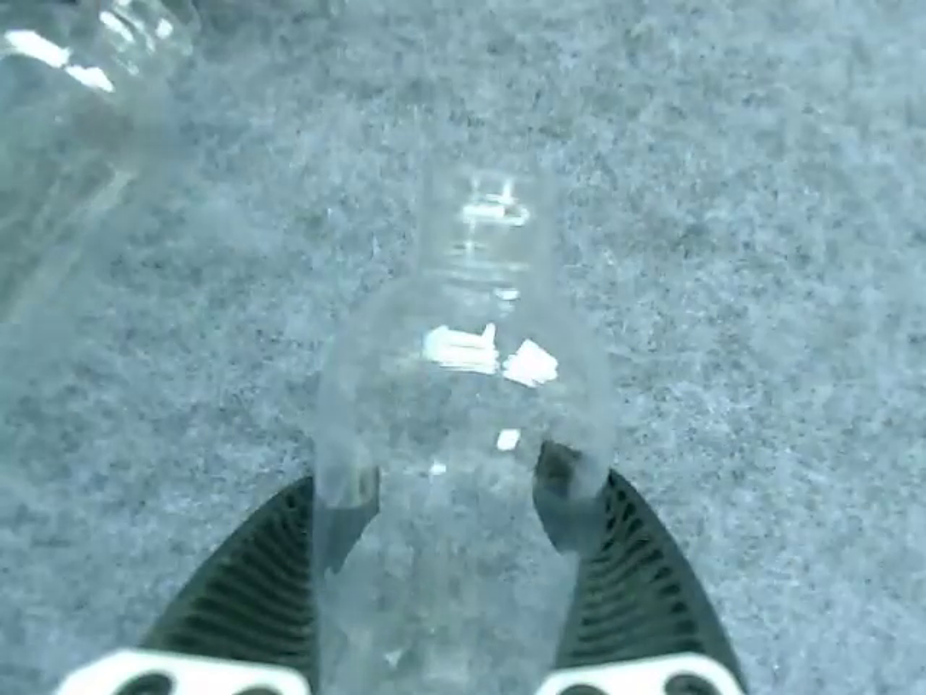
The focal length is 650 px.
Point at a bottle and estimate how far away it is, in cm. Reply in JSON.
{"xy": [465, 435], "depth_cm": 14.0}
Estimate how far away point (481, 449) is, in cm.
14.0
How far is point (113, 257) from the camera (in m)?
0.138
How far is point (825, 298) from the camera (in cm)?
15.6
